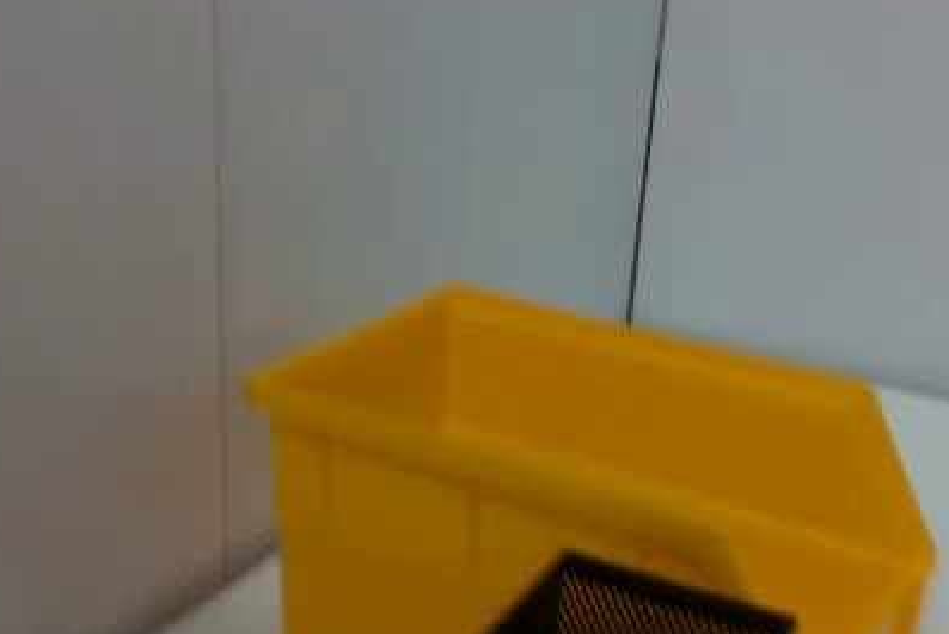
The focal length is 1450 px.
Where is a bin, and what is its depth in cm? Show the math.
Location: (414, 517)
Endpoints: (273, 451), (913, 623)
Size in pixels = √((913 − 273)² + (623 − 451)²) = 663 px
Real size ≈ 23.7 cm
Distance = focal length × real size ÷ size in pixels = 1450 × 23.7 ÷ 663 = 51.8 cm
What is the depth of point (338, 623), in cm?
53.8
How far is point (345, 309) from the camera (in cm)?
65.4
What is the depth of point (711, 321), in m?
0.899
